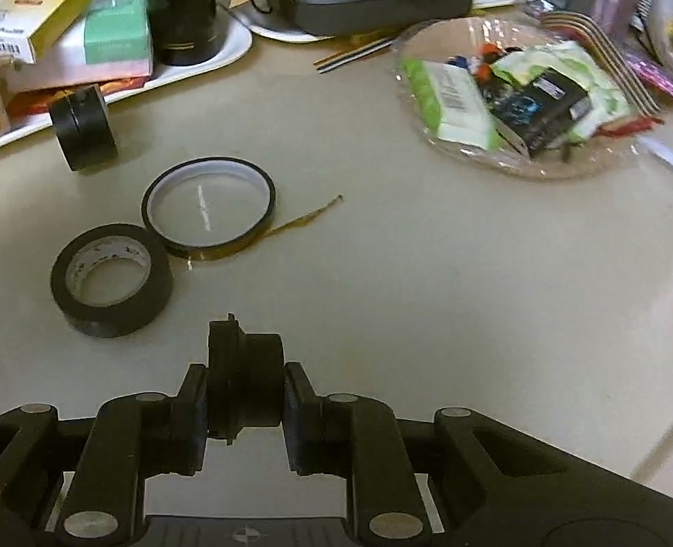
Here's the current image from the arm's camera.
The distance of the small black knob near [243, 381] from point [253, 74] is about 39 centimetres.
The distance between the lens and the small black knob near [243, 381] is 13 centimetres.
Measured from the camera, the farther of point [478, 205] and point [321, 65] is point [321, 65].
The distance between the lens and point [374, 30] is 46 centimetres.
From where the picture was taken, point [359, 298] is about 31 centimetres away.
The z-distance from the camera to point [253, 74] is 45 centimetres.
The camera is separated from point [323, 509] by 23 centimetres.
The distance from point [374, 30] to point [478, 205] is 21 centimetres.
